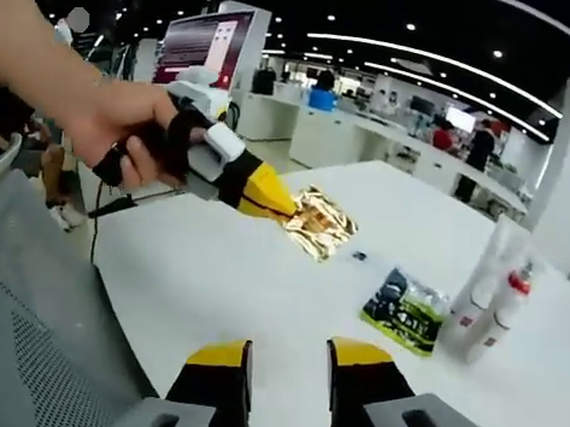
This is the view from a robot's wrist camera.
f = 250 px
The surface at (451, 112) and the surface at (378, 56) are 227 centimetres apart.
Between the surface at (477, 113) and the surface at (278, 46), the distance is 497 centimetres.
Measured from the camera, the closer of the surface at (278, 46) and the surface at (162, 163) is the surface at (162, 163).
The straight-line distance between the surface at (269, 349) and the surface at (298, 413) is 8 centimetres.
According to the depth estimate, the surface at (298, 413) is 19 centimetres from the camera.
